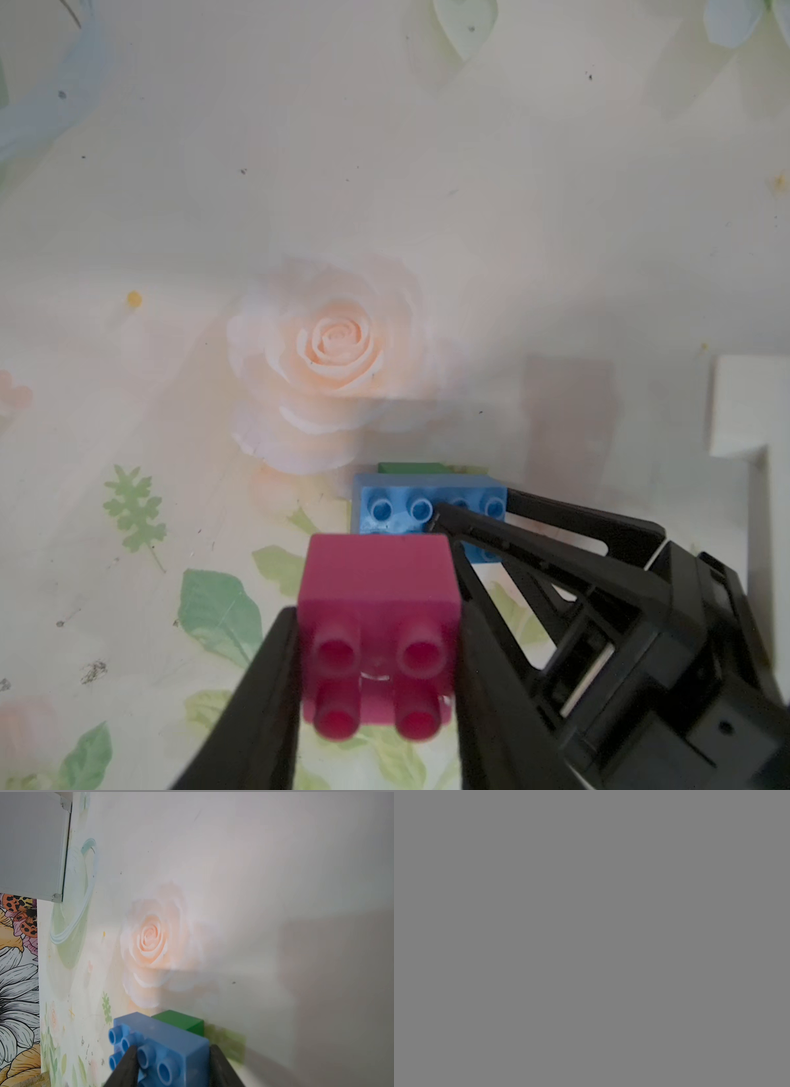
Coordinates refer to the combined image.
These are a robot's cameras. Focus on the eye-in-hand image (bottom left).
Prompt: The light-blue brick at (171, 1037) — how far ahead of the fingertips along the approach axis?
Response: Roughly 0.6 centimeters.

